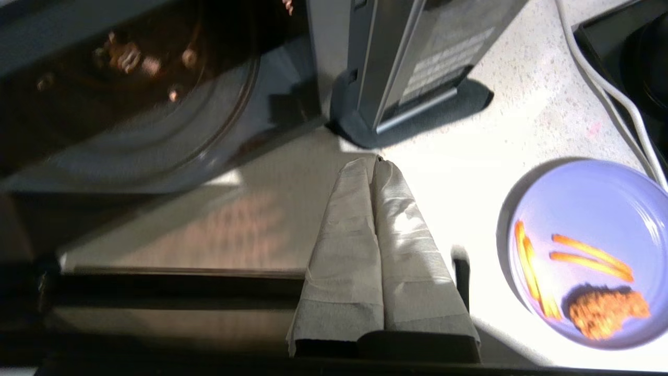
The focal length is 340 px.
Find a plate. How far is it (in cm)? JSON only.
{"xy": [589, 209], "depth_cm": 35.5}
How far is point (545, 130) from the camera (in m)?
0.363
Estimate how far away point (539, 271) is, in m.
0.343
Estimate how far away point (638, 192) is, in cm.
35.3
